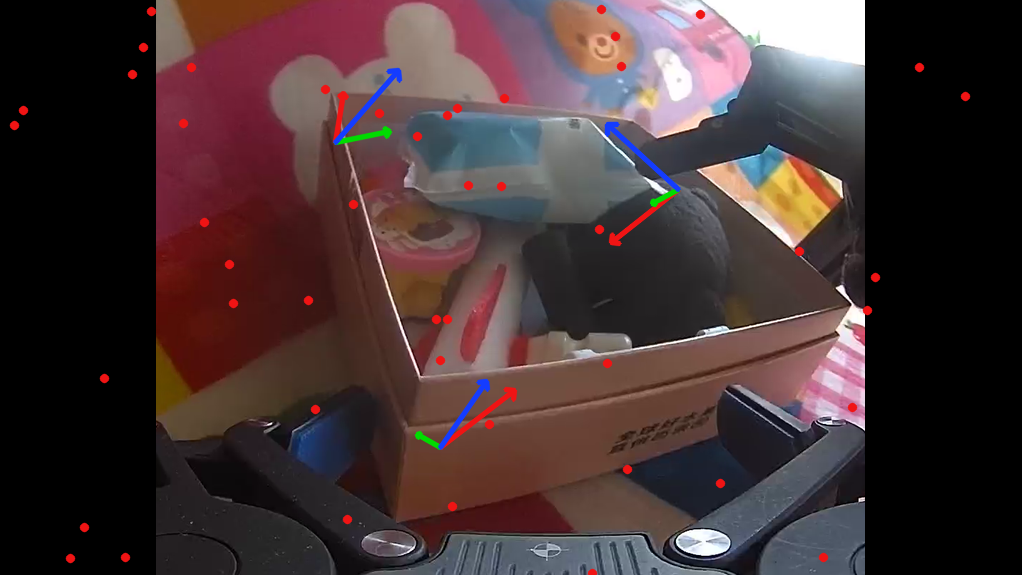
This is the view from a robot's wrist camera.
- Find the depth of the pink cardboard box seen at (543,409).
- 0.138 meters
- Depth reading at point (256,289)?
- 0.225 meters
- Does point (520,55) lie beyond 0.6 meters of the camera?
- No
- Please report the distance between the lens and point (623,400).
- 0.149 meters
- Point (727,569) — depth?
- 0.059 meters
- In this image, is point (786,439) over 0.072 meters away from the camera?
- Yes
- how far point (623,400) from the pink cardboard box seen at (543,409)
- 0.026 meters
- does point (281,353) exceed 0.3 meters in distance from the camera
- No
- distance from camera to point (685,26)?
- 0.472 meters
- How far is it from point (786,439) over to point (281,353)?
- 0.183 meters
